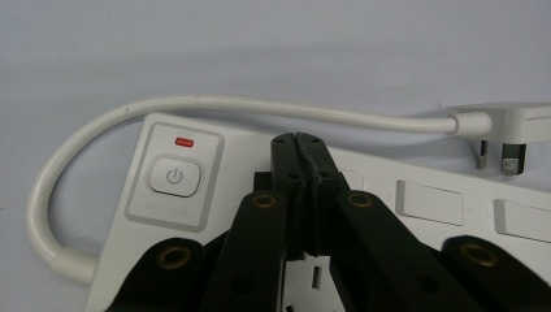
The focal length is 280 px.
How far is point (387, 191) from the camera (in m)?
0.114
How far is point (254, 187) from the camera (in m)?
0.089
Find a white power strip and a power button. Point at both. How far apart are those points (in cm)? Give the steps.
White power strip: pixel (446, 204), depth ≈ 11.6 cm
Power button: pixel (174, 177), depth ≈ 10.4 cm
Difference in the image plane ≈ 10.8 cm
Depth difference = 11.6 - 10.4 = 1.2 cm
Straight-line distance = sqrt(difference in the image plane^2 + depth difference^2) = sqrt(10.8^2 + 1.2^2) = 10.9 cm
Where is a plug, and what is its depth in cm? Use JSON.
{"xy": [521, 120], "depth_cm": 12.1}
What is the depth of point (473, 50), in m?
0.173
